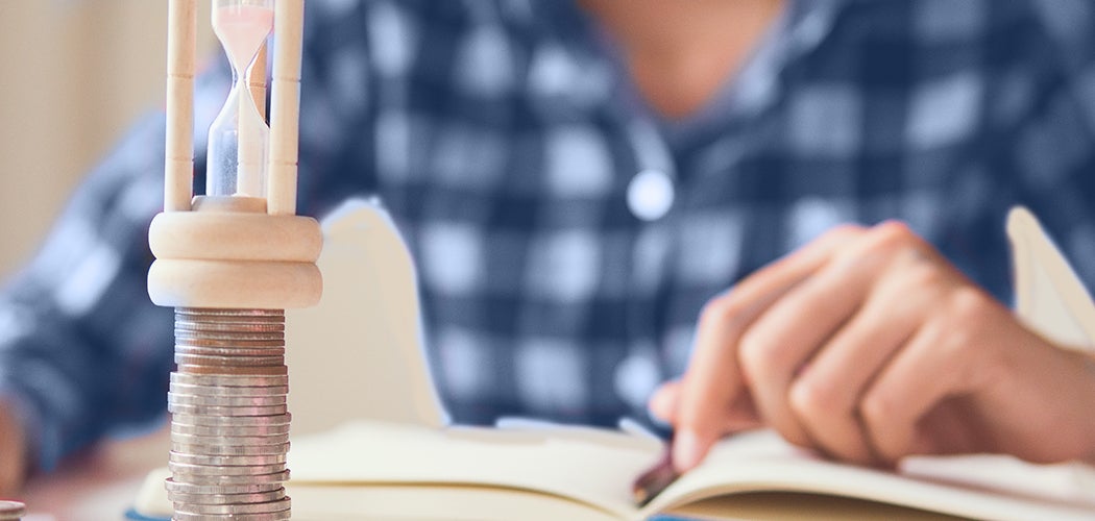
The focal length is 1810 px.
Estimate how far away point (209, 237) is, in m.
0.38
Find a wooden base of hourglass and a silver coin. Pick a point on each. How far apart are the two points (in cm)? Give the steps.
Wooden base of hourglass: pixel (234, 256), depth ≈ 37.9 cm
Silver coin: pixel (226, 479), depth ≈ 37.4 cm
Difference in the image plane ≈ 4.6 cm
Depth difference = 37.9 - 37.4 = 0.5 cm
Total distance = sqrt(difference in the image plane^2 + depth difference^2) = sqrt(4.6^2 + 0.5^2) = 4.6 cm
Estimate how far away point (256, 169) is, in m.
0.40
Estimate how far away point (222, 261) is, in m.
0.38
